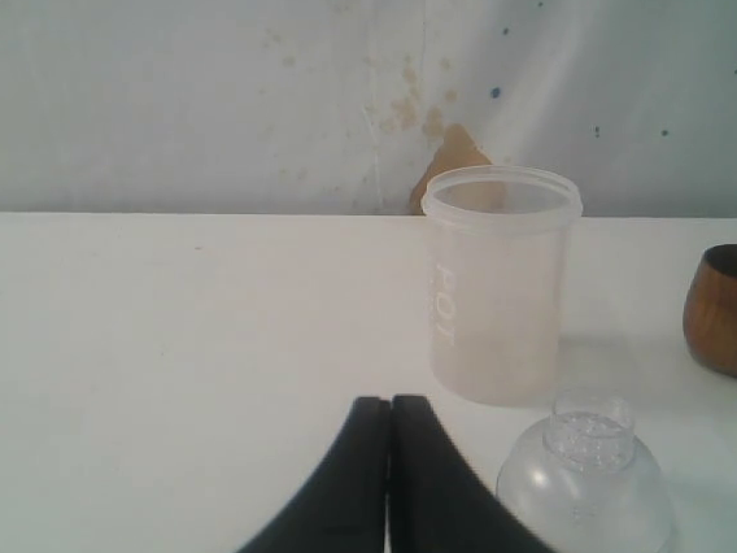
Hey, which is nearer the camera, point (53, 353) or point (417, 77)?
Point (53, 353).
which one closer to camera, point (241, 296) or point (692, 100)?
Point (241, 296).
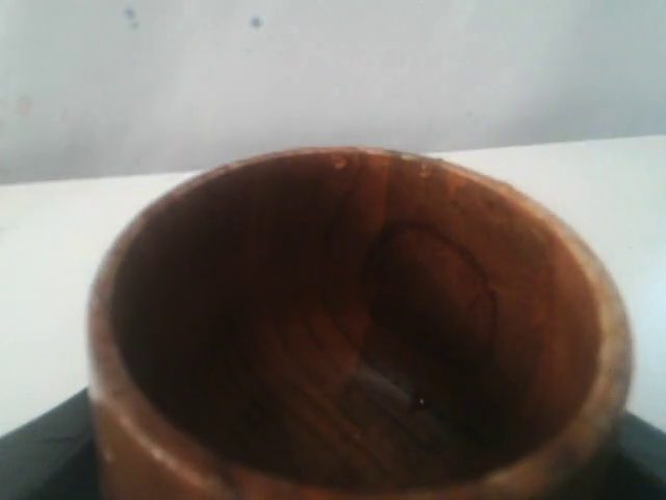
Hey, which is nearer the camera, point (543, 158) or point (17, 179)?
Point (17, 179).
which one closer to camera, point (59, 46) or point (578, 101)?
Point (59, 46).
